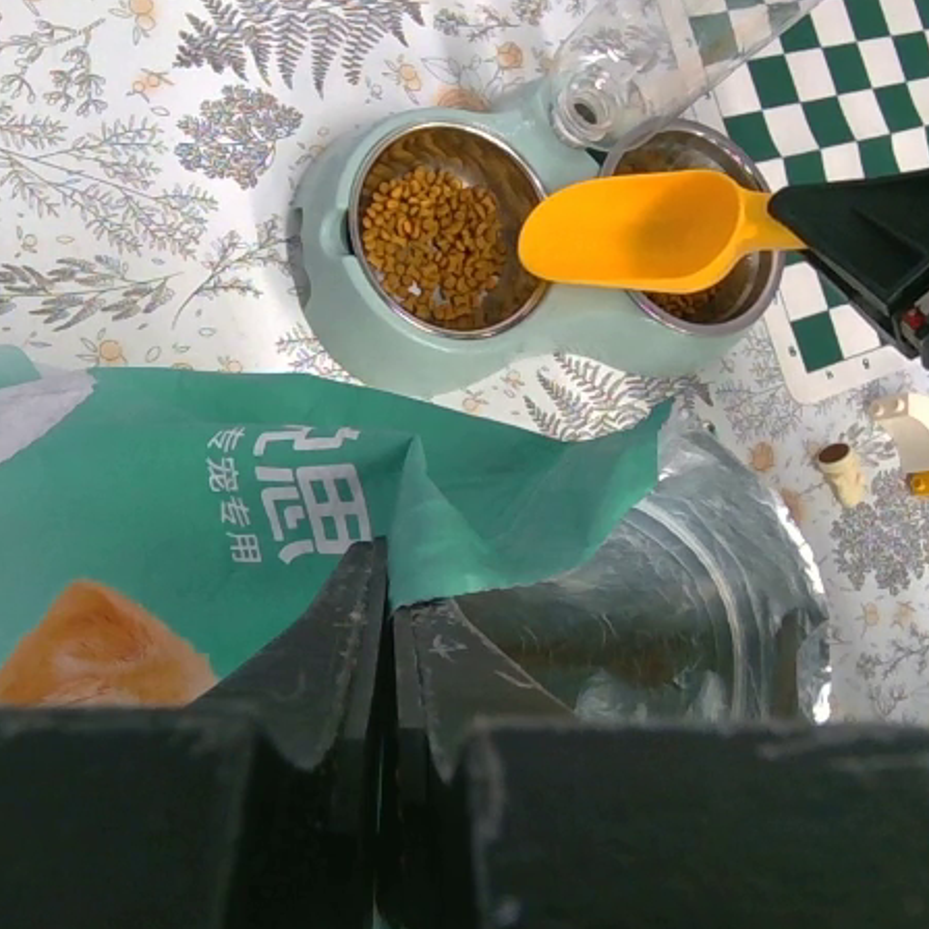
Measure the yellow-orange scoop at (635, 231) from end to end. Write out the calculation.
Physical size: about 13.8 cm
Opposite edges: (521, 231), (789, 231)
Apparent size = 789 - 521 = 268 px
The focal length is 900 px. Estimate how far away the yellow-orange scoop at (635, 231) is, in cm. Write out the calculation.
Distance from the camera = focal length * physical size / apparent size = 900 * 13.8 / 268 = 46.3 cm
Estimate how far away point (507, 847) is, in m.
0.03
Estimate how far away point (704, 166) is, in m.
0.55
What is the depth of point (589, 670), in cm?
18.9
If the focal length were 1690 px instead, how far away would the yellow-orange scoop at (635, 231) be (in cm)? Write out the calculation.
Distance from the camera = focal length * physical size / apparent size = 1690 * 13.8 / 268 = 87.0 cm
